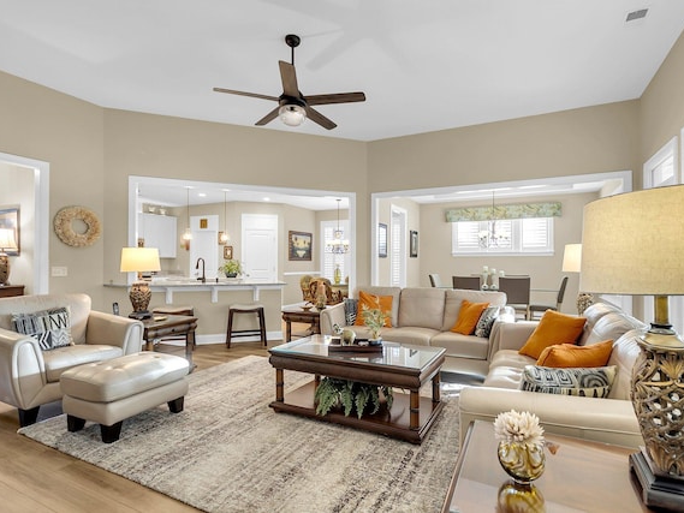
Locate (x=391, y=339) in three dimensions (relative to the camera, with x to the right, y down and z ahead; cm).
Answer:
(53, 89, 405)

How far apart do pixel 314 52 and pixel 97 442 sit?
344 cm

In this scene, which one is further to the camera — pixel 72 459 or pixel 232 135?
pixel 232 135

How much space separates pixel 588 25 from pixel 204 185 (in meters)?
4.49

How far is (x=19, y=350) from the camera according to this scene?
9.01 ft

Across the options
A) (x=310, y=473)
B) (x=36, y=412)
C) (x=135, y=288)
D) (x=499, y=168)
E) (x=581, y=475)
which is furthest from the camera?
(x=499, y=168)

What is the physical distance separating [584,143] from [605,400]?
3939mm

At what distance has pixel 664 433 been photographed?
1.03 metres

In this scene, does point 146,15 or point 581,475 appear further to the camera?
point 146,15

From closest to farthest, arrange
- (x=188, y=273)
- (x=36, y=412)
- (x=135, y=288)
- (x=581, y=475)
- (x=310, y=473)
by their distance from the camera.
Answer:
(x=581, y=475)
(x=310, y=473)
(x=36, y=412)
(x=135, y=288)
(x=188, y=273)

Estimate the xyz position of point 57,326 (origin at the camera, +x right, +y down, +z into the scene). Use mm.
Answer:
(-2425, 594, 3305)

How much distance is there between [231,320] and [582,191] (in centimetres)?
699

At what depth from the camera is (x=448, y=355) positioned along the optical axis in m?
3.80

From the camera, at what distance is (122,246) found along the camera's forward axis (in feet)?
16.0

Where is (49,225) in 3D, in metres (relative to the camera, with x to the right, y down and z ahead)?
(-3.27, -0.35, 4.35)

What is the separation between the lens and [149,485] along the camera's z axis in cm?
211

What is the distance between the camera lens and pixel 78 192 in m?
4.58

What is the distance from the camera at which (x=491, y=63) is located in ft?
11.4

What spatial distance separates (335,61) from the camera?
3503mm

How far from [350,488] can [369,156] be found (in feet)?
15.4

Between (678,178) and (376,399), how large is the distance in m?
3.00

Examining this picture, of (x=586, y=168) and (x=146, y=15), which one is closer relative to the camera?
(x=146, y=15)

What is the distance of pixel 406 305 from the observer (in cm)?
459
